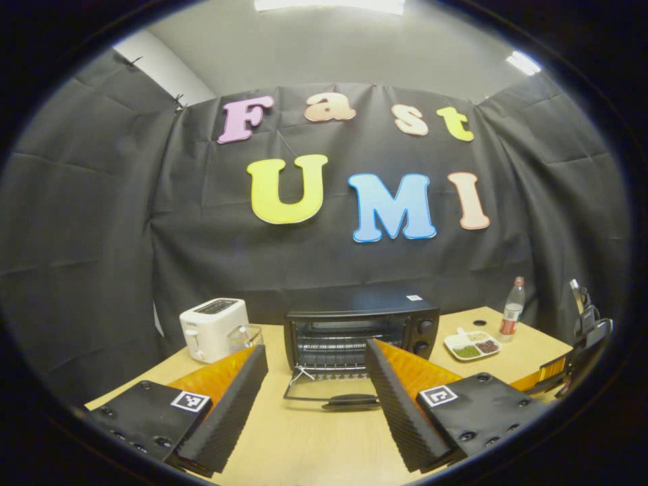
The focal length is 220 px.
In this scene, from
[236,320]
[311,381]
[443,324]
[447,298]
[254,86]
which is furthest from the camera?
[254,86]

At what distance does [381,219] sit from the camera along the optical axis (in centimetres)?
88.4

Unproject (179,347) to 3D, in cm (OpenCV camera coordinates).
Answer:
(-69.8, 58.6, 75.9)

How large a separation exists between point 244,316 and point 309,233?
1.467 feet

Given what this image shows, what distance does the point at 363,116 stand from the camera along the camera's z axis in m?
0.909

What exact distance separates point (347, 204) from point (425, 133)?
650mm

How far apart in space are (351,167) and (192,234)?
0.781m

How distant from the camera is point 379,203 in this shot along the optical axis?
2.927 feet

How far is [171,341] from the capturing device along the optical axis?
29.71 inches

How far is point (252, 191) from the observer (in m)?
0.879

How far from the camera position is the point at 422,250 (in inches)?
33.82

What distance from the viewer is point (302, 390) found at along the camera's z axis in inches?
15.37

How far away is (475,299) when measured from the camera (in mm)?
809

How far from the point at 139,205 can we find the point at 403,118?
137.2 cm

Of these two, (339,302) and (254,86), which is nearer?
(339,302)

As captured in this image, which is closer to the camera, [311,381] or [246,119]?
[311,381]

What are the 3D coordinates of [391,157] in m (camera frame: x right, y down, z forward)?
(0.323, -0.452, 0.905)

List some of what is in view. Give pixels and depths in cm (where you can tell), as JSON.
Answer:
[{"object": "white toaster", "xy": [212, 327], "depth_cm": 46.7}, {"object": "electric oven", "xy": [362, 331], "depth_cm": 63.5}, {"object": "divided white dish", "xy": [473, 345], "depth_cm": 45.7}, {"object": "bottle", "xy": [511, 307]}, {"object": "small clear container", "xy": [246, 336]}]
